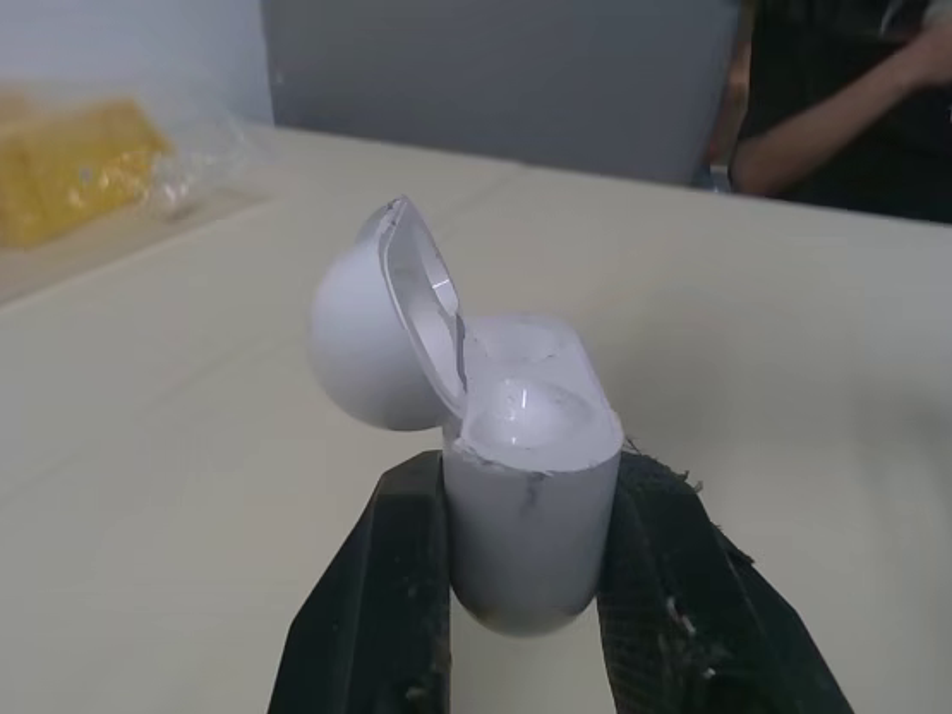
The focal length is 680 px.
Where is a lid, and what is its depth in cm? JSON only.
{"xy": [385, 316], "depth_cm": 7.5}
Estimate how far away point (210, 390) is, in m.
0.322
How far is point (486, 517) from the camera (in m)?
0.075
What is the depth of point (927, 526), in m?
0.247
